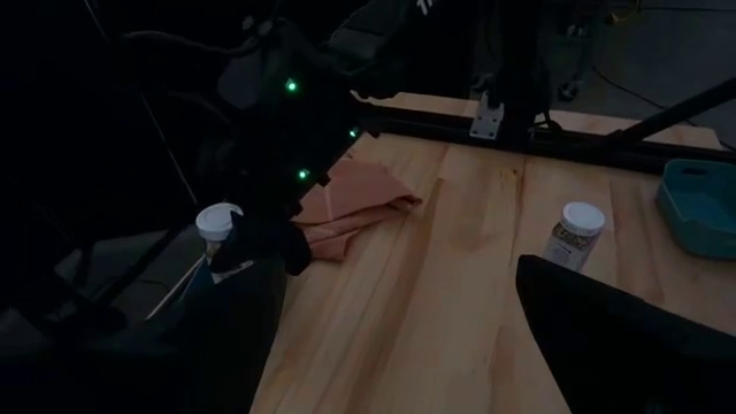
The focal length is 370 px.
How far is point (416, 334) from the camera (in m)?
0.445
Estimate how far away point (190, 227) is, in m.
1.811
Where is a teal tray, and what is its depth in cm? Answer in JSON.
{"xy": [696, 194], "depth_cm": 57.8}
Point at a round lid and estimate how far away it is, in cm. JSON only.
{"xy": [213, 217], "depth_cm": 36.4}
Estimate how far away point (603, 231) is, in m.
0.542
